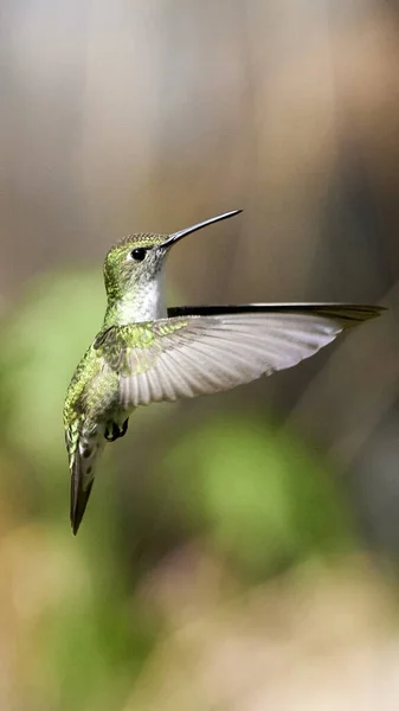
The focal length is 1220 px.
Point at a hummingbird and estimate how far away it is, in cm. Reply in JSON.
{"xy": [175, 350], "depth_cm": 27.5}
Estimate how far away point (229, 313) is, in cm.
26.4
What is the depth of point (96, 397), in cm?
30.0
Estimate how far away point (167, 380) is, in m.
0.27
